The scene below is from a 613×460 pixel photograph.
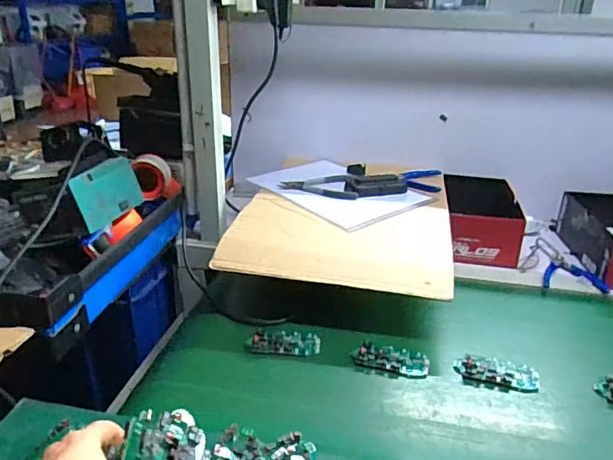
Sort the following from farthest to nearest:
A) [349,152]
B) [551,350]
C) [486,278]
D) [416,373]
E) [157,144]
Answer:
1. [349,152]
2. [157,144]
3. [486,278]
4. [551,350]
5. [416,373]

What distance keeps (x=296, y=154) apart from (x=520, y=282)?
558mm

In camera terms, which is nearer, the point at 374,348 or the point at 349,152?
the point at 374,348

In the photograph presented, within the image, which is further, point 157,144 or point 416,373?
point 157,144

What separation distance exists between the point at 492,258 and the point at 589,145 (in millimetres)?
304

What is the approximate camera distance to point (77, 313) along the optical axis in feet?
2.09

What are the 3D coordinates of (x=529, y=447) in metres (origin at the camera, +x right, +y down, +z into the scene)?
(0.238, 0.231, 0.542)

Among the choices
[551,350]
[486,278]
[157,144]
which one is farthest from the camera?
[157,144]

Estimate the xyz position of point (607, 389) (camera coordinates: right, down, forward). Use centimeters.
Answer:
(36.0, 19.1, 60.8)

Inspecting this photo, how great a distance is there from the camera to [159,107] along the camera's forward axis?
3.218 feet

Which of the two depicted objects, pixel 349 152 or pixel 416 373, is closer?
pixel 416 373

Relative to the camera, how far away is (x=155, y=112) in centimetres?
98.0

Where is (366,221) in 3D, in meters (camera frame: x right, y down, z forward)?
(0.093, -0.013, 0.790)

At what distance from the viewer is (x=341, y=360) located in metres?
0.65

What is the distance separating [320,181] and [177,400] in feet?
1.57

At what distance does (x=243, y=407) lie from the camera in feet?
1.94

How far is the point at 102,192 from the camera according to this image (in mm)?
761

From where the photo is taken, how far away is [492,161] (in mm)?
1006

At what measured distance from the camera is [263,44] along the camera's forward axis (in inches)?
39.99

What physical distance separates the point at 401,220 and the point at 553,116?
1.307ft

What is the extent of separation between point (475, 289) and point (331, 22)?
1.967 ft

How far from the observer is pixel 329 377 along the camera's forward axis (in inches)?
24.52

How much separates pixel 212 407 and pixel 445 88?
72.8 cm
